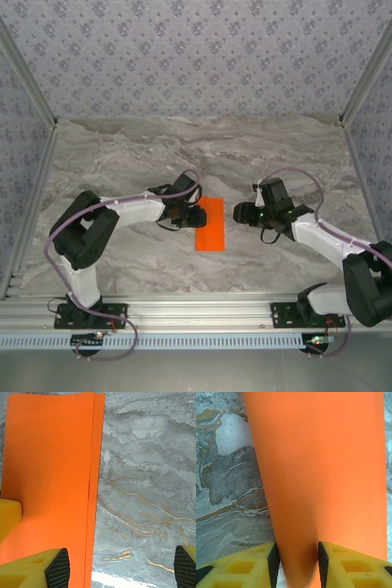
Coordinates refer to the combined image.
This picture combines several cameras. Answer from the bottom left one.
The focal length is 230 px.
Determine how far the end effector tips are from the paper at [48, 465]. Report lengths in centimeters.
11.8 cm
